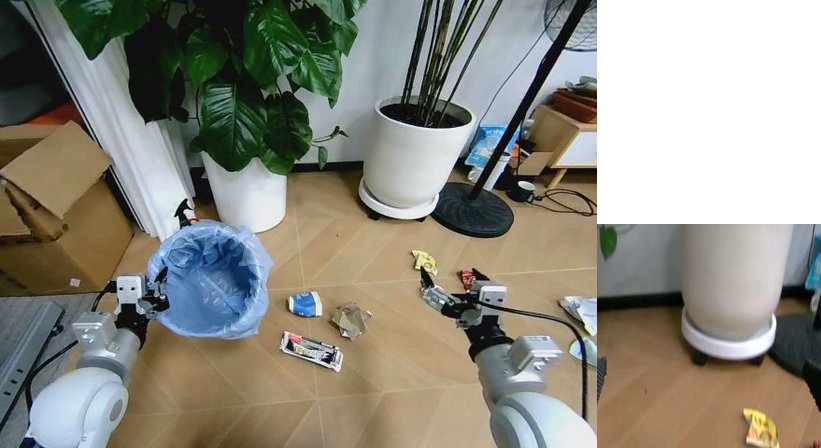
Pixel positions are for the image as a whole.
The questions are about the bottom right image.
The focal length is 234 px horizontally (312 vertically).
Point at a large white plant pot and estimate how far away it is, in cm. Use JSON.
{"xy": [729, 258], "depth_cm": 71.2}
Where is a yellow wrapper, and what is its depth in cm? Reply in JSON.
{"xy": [761, 430], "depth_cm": 69.0}
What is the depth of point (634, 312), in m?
1.256
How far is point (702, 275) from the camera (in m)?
0.777
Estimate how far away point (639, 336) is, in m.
1.095
